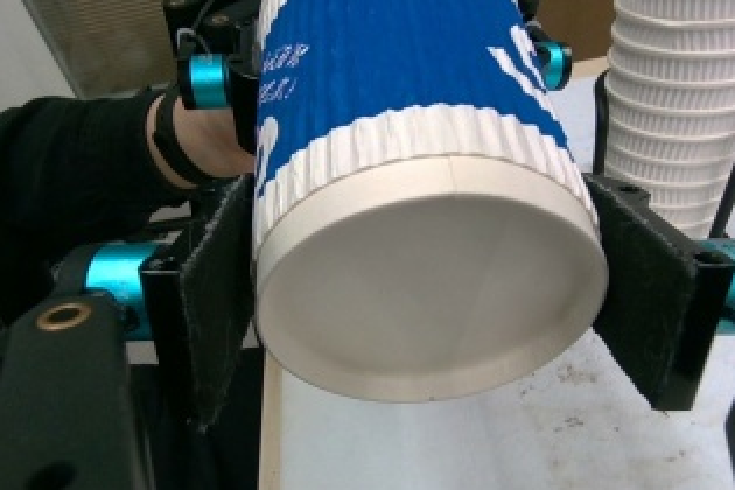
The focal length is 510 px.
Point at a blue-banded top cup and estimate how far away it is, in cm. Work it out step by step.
Position in the image: (430, 255)
Edges: (257, 179), (579, 179)
Span in pixels = 579 - 257 = 322 px
Real span ≈ 5.4 cm
Depth = focal length * real span / span in pixels = 510 * 5.4 / 322 = 8.6 cm
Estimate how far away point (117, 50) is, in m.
2.45
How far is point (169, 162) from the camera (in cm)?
30.4
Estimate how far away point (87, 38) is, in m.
2.40
